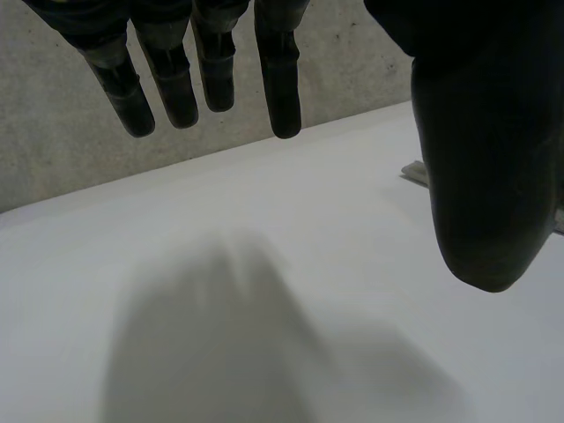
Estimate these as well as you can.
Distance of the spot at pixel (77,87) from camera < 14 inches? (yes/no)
no

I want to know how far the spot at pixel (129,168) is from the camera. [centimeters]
60.0

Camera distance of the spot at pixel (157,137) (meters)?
0.600

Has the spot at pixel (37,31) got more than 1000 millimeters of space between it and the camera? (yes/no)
no

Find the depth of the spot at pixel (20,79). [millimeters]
514

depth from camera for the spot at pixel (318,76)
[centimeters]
66.0

